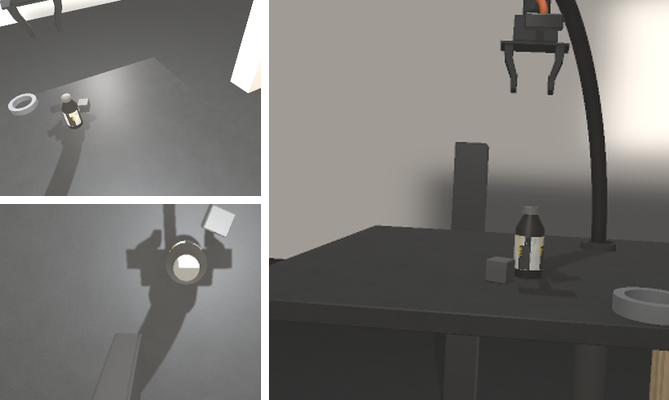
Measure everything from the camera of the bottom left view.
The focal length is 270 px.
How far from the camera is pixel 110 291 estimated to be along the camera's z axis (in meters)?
0.460

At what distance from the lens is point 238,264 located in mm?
404

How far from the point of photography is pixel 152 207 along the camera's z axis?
0.408m

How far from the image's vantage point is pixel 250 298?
0.414 m

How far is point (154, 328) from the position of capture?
1.515 ft

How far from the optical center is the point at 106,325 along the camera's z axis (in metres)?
0.479
